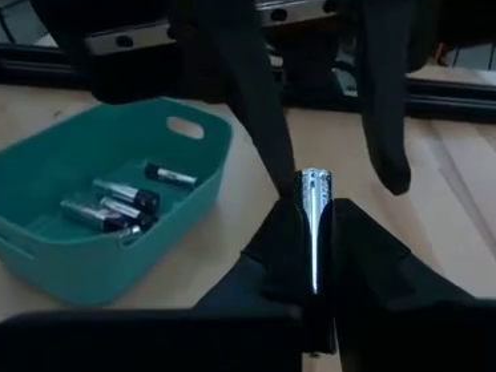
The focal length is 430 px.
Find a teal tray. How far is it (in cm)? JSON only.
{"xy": [73, 261], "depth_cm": 20.6}
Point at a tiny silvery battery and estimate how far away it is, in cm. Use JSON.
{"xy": [97, 217], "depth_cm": 28.2}
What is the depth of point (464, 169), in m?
0.396
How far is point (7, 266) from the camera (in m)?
0.239
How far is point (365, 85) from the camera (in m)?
0.132
